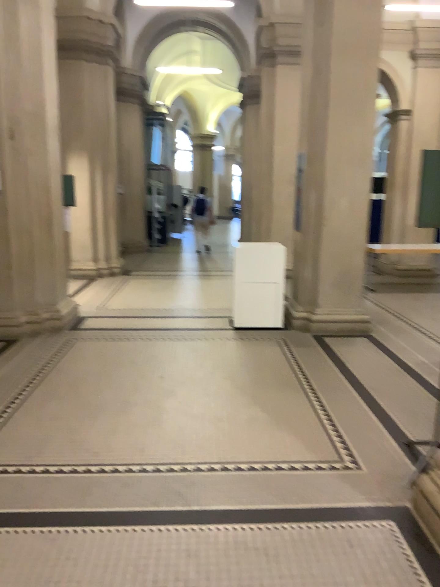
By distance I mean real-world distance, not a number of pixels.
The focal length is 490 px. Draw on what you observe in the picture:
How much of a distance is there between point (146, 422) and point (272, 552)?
1435 mm

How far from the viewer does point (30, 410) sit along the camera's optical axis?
354cm

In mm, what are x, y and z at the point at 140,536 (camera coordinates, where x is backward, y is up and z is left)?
(-2262, -1156, 367)

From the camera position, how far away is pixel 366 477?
2.75 m

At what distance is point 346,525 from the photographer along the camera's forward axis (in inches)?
92.4

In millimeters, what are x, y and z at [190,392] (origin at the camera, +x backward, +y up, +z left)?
(-3893, -837, 230)

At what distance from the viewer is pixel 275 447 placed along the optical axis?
10.0ft

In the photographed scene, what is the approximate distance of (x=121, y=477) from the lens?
271 cm

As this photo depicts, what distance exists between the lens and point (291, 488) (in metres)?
2.64

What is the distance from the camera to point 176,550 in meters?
2.17

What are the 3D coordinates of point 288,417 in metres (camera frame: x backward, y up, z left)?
(-3.47, -0.93, -0.50)

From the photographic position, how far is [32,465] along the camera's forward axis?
9.23ft

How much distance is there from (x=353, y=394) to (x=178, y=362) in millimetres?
1609

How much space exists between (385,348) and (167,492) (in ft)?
10.2

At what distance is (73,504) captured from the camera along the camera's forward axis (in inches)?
97.4

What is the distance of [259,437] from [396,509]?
3.17ft
